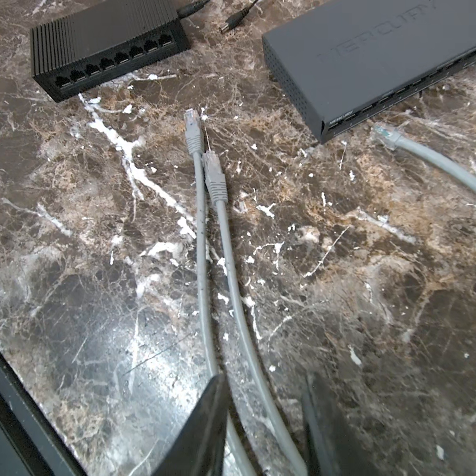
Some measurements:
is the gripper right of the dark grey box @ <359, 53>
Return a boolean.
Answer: false
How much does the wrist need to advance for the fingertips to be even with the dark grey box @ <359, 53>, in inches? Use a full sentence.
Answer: Projected onto the approach axis, the distance from the fingertips to the dark grey box @ <359, 53> comes to 6.8 inches.
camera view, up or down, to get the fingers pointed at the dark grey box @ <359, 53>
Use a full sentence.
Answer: In this camera frame, the fingers aim at the dark grey box @ <359, 53> once they move up.
